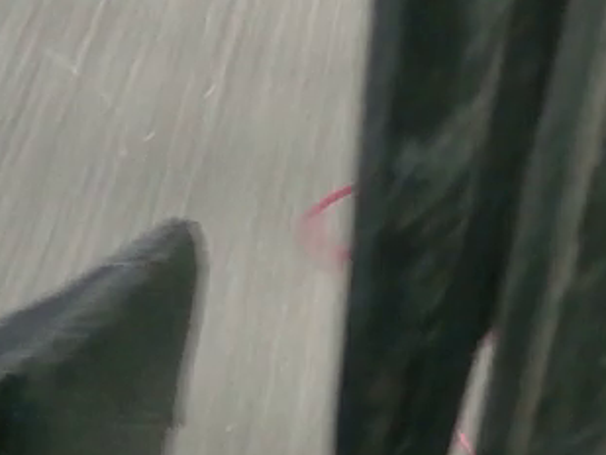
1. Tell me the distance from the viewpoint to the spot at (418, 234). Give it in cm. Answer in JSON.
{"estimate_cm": 4.2}
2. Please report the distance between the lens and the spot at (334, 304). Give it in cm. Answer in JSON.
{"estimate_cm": 49.0}
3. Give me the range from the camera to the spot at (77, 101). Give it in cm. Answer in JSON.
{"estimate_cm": 54.4}
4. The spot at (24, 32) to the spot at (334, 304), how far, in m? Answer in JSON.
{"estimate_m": 0.271}
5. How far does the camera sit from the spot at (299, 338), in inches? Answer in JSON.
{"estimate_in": 18.9}
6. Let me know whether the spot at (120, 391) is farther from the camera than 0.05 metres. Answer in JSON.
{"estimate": true}
